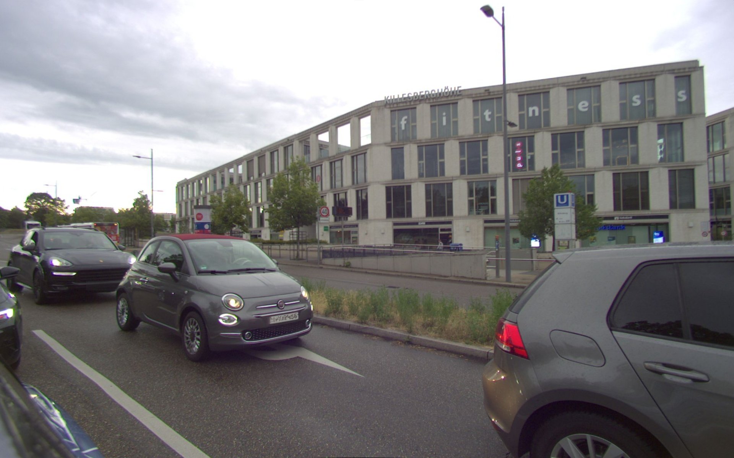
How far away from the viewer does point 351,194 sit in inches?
1715

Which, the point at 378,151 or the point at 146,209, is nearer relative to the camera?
the point at 378,151

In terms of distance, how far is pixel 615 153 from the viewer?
42661 millimetres

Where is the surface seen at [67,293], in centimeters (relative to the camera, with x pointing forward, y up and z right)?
(830, -139, -640)

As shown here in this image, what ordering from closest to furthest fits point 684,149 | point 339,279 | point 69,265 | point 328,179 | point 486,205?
point 69,265
point 339,279
point 684,149
point 486,205
point 328,179

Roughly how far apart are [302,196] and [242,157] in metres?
46.8

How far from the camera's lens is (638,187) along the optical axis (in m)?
33.7

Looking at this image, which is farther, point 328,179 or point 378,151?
point 328,179

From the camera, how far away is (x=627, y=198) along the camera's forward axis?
34.0 meters

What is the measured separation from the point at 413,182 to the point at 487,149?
7828 mm

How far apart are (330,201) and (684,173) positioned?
3444 centimetres

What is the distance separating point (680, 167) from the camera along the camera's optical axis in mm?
32638

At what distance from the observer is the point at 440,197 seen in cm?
4309

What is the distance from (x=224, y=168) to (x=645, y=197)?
64752 mm

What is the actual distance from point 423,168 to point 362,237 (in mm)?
9662

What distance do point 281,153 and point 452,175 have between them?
2777cm

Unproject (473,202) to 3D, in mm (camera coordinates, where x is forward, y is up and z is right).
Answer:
(43679, 2853, 12801)

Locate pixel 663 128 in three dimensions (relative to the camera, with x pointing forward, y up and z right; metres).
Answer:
(33.24, 8.44, 26.33)

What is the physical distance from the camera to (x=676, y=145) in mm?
35518

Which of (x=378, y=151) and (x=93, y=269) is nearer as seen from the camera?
(x=93, y=269)

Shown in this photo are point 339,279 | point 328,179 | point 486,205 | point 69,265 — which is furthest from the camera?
point 328,179

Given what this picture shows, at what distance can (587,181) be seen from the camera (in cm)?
3502

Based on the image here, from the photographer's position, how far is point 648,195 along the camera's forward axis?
3339 centimetres
